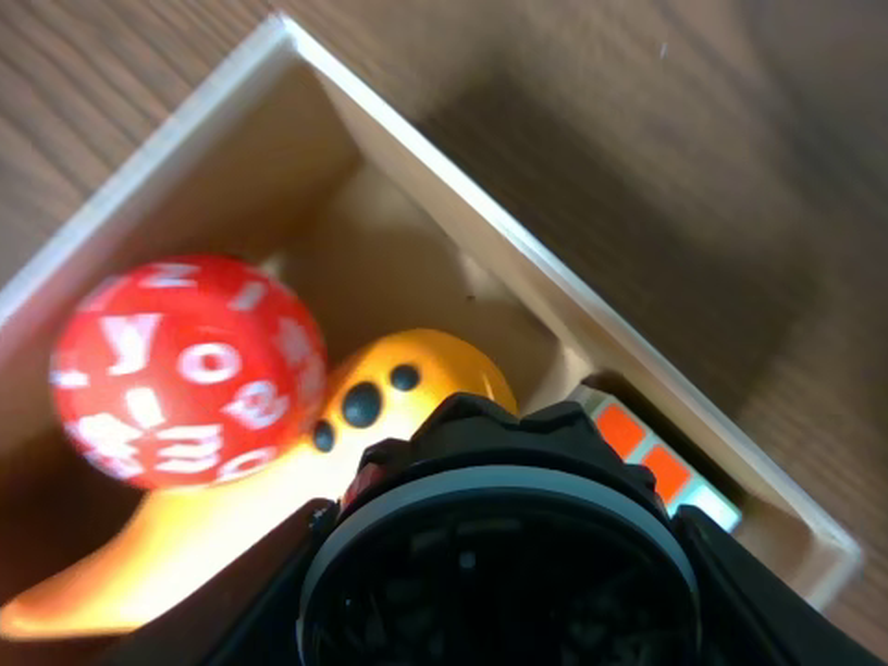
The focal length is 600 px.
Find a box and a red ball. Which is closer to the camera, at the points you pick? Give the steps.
Box: at (285, 176), depth ~ 19.4 cm
Red ball: at (185, 378), depth ~ 13.9 cm
Depths: 13.9 < 19.4
Closer: red ball
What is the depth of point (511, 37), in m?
0.250
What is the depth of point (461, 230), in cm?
20.3
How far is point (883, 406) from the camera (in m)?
0.249
